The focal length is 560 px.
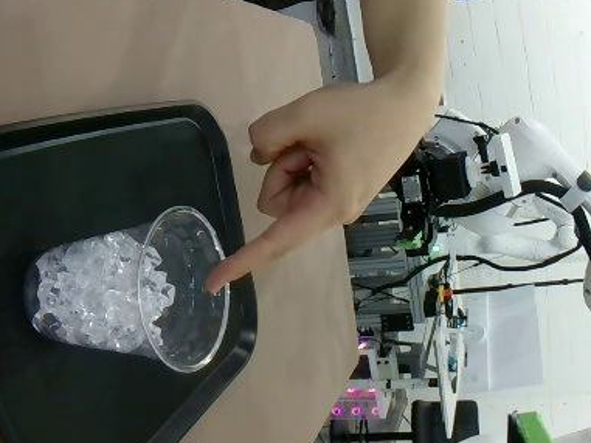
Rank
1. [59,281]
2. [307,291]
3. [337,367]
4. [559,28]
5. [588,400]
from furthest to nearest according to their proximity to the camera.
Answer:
[588,400]
[559,28]
[337,367]
[307,291]
[59,281]

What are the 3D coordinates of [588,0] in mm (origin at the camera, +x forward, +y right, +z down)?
(3455, 2050, -1660)

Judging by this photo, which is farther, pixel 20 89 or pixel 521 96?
pixel 521 96

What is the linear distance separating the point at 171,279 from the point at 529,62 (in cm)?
402.7

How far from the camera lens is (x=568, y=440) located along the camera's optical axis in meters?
0.747

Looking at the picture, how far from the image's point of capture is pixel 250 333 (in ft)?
1.906

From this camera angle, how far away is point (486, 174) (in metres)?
0.670

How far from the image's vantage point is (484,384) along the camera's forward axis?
2321 mm

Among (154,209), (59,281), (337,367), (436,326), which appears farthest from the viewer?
(436,326)

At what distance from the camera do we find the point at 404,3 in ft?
1.178

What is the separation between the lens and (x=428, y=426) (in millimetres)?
3284

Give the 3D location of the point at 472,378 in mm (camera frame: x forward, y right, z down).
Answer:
(2381, 799, 710)

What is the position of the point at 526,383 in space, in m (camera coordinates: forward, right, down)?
(2.215, 1.001, 0.695)

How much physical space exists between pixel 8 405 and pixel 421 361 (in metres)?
3.384

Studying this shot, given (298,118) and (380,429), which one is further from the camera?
(380,429)

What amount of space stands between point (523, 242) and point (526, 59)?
1964mm

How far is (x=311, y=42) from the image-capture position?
87.5 centimetres

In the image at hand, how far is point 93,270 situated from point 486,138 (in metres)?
0.516

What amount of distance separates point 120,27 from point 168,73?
0.075 meters

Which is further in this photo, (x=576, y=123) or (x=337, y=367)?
(x=576, y=123)

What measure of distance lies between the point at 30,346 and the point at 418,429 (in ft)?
11.016

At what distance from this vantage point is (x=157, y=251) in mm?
343

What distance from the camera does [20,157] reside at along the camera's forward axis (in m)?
0.329
